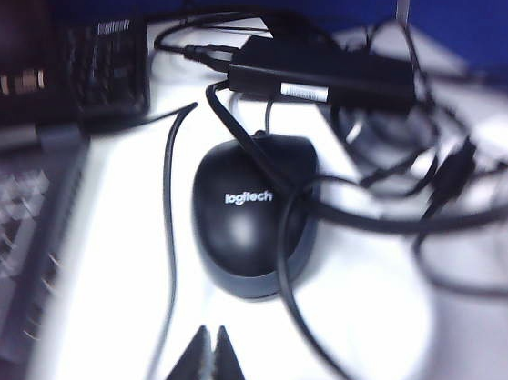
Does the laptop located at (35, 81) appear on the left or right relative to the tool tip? Left
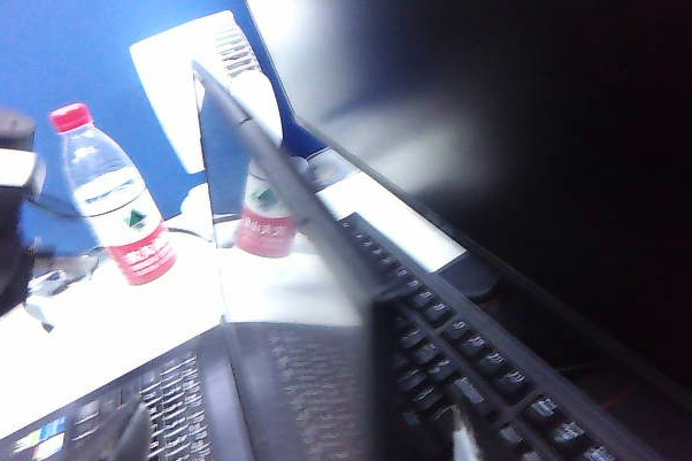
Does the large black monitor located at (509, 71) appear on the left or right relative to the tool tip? Right
